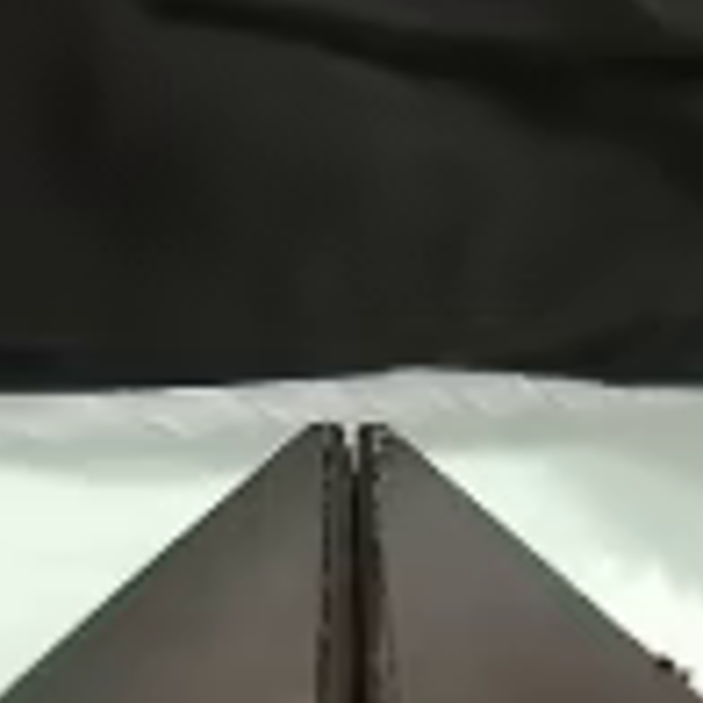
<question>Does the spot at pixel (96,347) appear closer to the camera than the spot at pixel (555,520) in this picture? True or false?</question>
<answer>True.</answer>
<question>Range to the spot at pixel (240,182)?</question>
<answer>39.1 cm.</answer>
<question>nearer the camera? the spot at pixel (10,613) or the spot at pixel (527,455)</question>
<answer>The spot at pixel (10,613).</answer>
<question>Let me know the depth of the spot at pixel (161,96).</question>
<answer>37.7 cm.</answer>
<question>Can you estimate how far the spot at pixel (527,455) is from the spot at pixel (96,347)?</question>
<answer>14.6 cm.</answer>
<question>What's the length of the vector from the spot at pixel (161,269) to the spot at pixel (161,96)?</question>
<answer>3.8 cm.</answer>
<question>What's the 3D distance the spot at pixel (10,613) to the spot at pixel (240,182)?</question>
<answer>10.6 cm.</answer>
